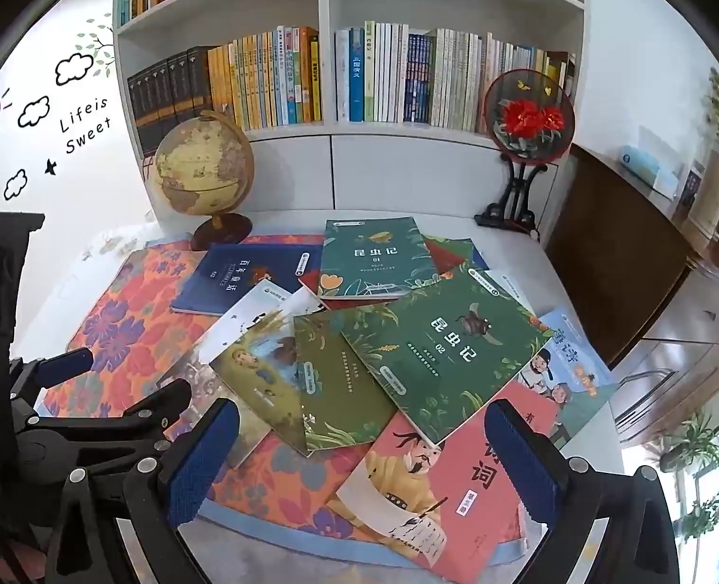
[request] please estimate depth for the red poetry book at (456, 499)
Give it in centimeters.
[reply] 21.9 cm.
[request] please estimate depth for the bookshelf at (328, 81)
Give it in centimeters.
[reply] 45.8 cm.
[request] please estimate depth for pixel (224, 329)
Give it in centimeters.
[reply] 37.2 cm.
